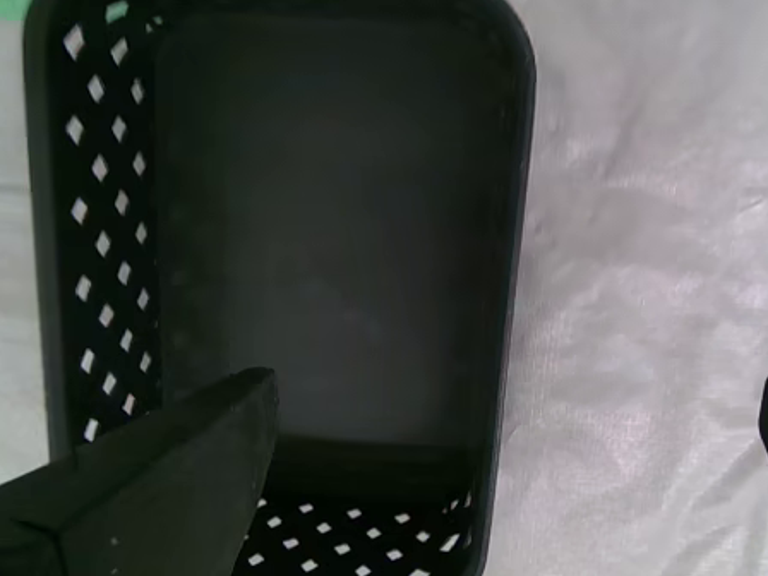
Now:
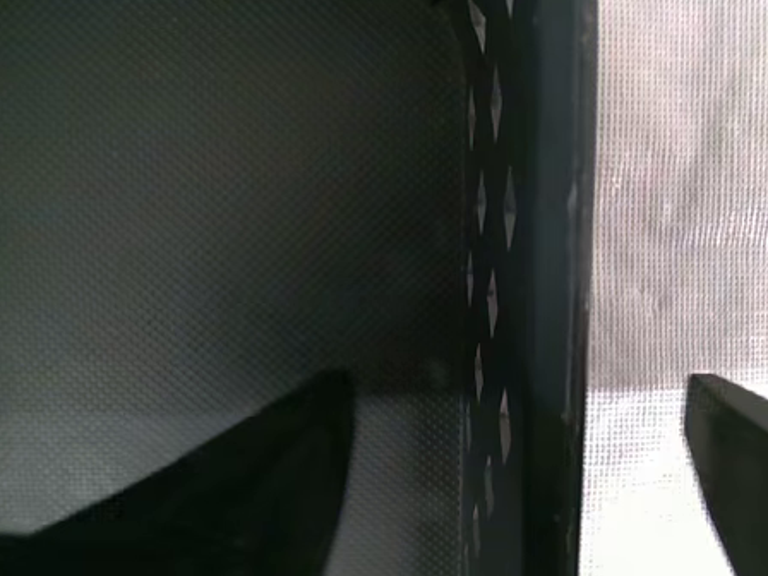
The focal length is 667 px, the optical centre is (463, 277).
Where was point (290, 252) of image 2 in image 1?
[411, 176]
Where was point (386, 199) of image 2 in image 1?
[460, 154]
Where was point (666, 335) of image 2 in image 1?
[593, 233]
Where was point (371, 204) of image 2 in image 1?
[452, 156]
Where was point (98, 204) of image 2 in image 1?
[323, 145]
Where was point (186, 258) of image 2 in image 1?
[362, 174]
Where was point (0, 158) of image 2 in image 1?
[281, 120]
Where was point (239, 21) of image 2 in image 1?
[397, 63]
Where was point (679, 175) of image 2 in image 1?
[606, 153]
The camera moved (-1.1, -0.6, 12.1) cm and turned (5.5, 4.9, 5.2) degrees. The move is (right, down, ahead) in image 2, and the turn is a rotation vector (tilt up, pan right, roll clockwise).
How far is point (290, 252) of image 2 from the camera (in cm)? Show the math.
Same point in image 1: (411, 176)
Lens distortion: small
Corrected for the turn = (411, 176) rotated by (-5.5, -4.9, -5.2) degrees = (348, 248)
Disparity in x = 348 - 290 = 58 px
Pixels from centre = 348 - 463 = -115 px
Depth = (focal length * move right - pixels from centre * move ahead) / disparity = (667 * (-1.1) - (-115) * 12.1) / 58 = (-733.7 - (-1391.5)) / 58 = 657.8 / 58 = 11.3 cm
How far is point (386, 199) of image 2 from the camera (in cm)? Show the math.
Same point in image 1: (460, 154)
Lens distortion: small
Corrected for the turn = (460, 154) rotated by (-5.5, -4.9, -5.2) degrees = (395, 222)
Disparity in y = 222 - 199 = 23 px
Pixels from centre = 222 - 277 = -55 px
Depth = (focal length * move down - pixels from centre * move ahead) / disparity = (667 * (-0.6) - (-55) * 12.1) / 23 = (-400.2 - (-665.5)) / 23 = 265.3 / 23 = 11.5 cm
